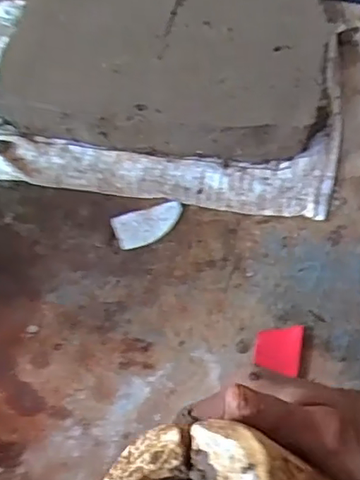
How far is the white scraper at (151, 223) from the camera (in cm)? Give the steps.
Edges: (112, 231), (183, 211)
True size ~ 8.7 cm
Size in the image = sqrt((183 - 112)**2 + (231 - 211)**2) = 74 px
Focal length ~ 560 px
Distance from the camera = focal length * true size / size in the image = 560 * 8.7 / 74 = 65.8 cm
